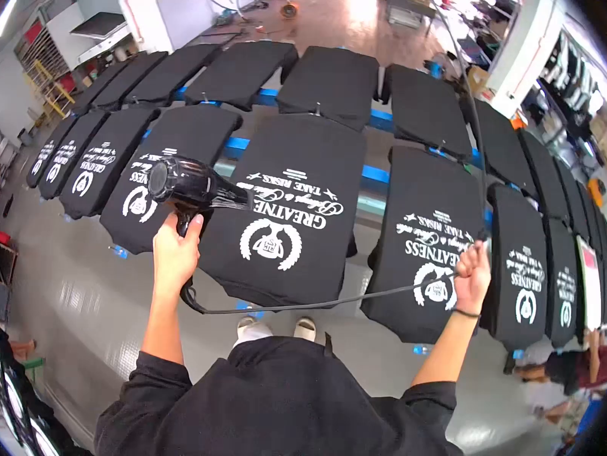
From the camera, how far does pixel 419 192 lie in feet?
2.351

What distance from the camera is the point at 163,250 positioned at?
0.289m

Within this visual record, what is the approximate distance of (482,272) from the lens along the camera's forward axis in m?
0.342

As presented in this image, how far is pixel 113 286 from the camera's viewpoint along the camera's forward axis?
127.2cm

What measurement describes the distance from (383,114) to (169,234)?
0.988m

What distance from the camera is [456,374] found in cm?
31.5

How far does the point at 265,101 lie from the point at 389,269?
2.818 feet

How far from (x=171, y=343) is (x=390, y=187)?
2.445ft

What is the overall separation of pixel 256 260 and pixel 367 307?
334mm

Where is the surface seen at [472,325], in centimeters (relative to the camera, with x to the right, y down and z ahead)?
(32.3, 18.0, 32.7)

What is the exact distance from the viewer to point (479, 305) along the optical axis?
32.8 centimetres

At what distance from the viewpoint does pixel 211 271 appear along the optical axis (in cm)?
61.4

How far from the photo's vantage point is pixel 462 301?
0.350 meters

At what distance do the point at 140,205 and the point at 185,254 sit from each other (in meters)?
0.569

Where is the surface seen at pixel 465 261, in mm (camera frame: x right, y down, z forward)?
(317, 64, 370)

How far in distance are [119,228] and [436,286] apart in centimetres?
109.8

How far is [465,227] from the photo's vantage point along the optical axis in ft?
2.225

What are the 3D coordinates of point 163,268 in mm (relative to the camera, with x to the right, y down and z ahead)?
(-196, 57, 284)
